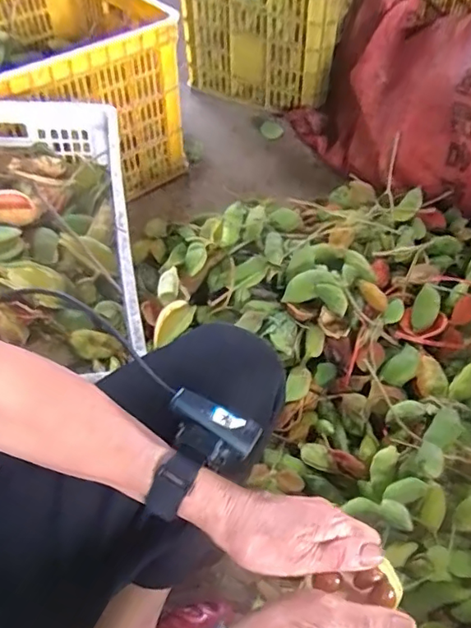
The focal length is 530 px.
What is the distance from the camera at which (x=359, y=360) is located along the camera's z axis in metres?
0.839

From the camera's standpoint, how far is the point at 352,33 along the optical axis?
1559 millimetres

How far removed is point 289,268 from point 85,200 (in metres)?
0.346

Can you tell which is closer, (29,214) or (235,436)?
(235,436)

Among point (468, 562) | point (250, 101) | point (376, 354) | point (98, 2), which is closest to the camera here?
point (468, 562)

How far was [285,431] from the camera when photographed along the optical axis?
843 mm

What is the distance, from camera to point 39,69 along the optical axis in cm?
106.3

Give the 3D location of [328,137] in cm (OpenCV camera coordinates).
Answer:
(25.4, -44.6, 151.6)

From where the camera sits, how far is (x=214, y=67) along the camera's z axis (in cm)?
169.3

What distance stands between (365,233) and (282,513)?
32.57 inches

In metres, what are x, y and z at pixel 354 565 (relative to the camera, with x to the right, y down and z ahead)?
(0.086, 0.181, 0.345)

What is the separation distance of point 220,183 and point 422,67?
0.532 m

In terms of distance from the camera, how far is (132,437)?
0.379 m

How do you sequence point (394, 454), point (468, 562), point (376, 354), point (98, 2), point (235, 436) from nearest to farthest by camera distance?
point (235, 436) < point (468, 562) < point (394, 454) < point (376, 354) < point (98, 2)

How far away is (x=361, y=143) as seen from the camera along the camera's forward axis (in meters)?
1.364

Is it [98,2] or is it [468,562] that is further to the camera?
[98,2]

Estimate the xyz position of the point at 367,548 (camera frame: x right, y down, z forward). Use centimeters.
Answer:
(9.6, 17.0, 34.9)

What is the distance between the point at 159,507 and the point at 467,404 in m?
0.606

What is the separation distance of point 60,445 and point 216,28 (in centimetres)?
149.6

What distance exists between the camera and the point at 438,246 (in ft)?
3.655

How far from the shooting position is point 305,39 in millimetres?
1523

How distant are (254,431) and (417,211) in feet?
2.753

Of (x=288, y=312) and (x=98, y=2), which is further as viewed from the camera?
(x=98, y=2)
